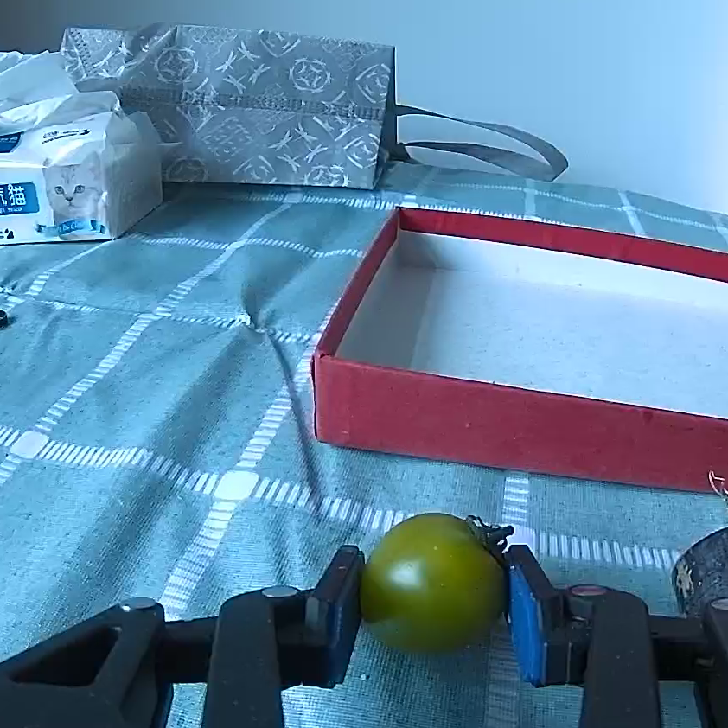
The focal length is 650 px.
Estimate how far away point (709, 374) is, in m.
0.294
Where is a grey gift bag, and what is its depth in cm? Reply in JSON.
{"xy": [240, 105], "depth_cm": 45.5}
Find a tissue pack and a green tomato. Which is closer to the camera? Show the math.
Tissue pack: pixel (82, 179), depth ≈ 34.9 cm
Green tomato: pixel (432, 589), depth ≈ 12.6 cm
Comparison: 12.6 < 34.9
Closer to the camera: green tomato
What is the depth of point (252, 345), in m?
0.277
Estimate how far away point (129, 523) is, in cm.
18.1
